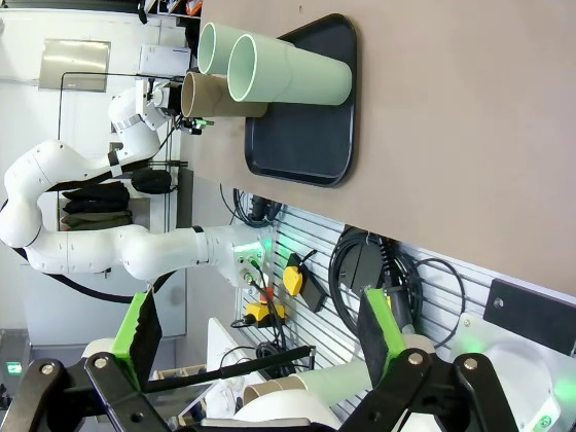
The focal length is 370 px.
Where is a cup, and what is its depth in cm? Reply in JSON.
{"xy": [268, 69], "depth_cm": 42.4}
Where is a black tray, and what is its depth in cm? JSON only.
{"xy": [302, 143], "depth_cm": 61.2}
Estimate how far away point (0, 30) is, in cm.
317.1
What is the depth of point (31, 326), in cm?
356.4
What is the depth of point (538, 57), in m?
0.249
